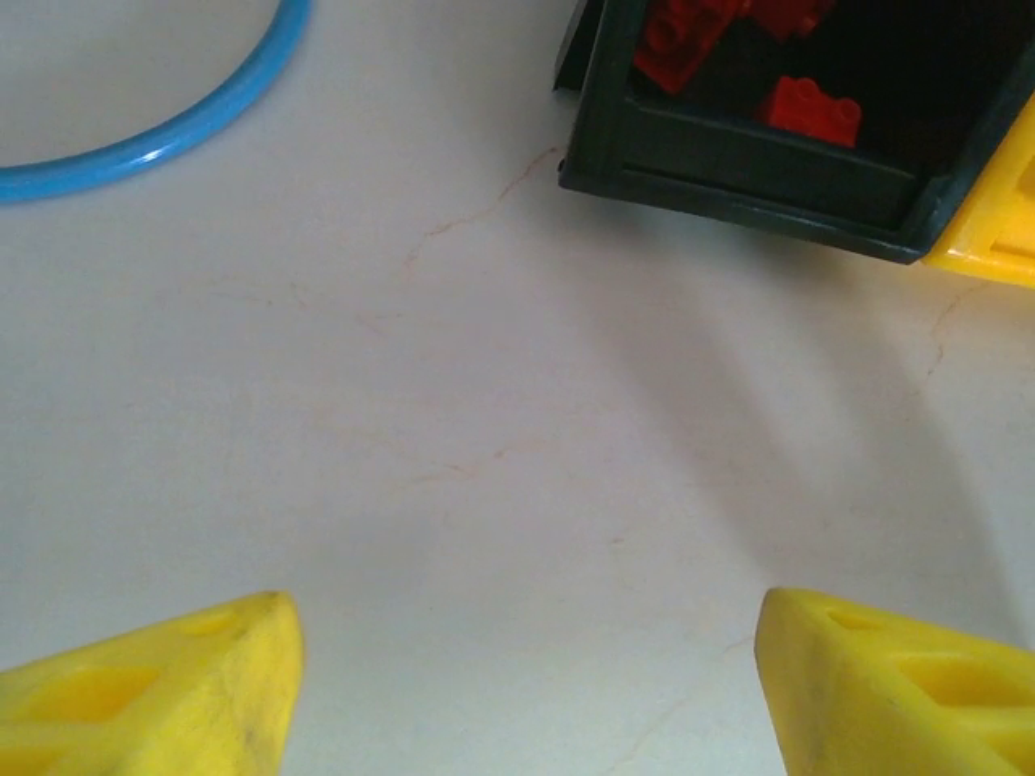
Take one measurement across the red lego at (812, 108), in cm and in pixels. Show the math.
Real size ≈ 3.2 cm
Opposite edges: (770, 97), (859, 121)
Size in the image = √((859 − 770)² + (121 − 97)²) = 92 px
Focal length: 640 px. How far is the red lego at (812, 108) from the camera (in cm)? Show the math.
Depth = focal length × real size ÷ size in the image = 640 × 3.2 ÷ 92 = 22.3 cm
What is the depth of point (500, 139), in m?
0.210
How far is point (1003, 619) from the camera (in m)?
0.207
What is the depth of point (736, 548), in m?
0.193
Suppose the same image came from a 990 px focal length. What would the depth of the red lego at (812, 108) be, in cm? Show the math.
Depth = focal length × real size ÷ size in the image = 990 × 3.2 ÷ 92 = 34.4 cm
